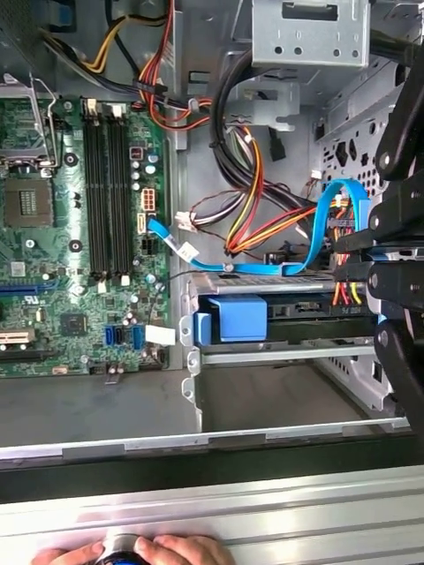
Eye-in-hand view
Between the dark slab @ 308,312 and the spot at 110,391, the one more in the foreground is the dark slab @ 308,312.
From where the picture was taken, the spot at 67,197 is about 30.7 centimetres away.
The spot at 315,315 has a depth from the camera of 20.3 centimetres.
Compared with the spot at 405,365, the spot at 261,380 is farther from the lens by 22.1 centimetres.
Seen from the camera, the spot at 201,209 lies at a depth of 33.1 centimetres.
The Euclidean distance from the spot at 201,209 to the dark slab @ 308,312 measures 16.9 centimetres.
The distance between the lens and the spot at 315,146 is 34.2 centimetres.
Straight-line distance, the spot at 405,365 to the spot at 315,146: 29.2 centimetres.
